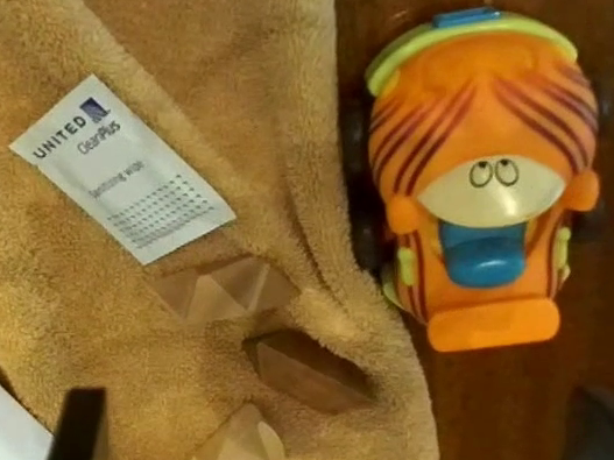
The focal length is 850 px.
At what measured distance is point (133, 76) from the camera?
0.32 metres

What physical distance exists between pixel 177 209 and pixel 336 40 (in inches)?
3.52

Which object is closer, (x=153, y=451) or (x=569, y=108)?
(x=569, y=108)

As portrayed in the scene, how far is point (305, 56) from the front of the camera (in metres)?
0.32

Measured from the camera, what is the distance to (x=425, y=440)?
1.368 feet

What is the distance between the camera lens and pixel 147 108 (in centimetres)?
32.5

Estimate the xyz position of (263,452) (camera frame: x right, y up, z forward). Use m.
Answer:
(-0.020, -0.106, 0.400)

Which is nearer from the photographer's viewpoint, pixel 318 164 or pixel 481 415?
pixel 318 164

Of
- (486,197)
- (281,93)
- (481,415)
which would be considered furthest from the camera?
(481,415)

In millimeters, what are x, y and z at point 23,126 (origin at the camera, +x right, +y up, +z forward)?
(-116, 43, 344)

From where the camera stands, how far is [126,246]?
372 millimetres

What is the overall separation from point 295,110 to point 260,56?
25mm

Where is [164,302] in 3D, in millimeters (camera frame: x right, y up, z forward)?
(-65, -33, 383)

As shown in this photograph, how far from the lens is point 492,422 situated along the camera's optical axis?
1.416 ft

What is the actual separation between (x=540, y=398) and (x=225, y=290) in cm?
17.1

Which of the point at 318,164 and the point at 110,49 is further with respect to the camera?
the point at 318,164

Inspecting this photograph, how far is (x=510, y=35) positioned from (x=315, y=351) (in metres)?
0.15

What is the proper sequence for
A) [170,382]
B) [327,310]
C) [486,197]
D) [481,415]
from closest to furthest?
[486,197] → [327,310] → [170,382] → [481,415]

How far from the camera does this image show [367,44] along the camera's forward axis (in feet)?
1.14

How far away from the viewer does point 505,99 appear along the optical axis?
0.30 metres

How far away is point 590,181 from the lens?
1.035 ft

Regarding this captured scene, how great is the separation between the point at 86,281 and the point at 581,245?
0.714ft

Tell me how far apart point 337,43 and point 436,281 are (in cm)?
10.0
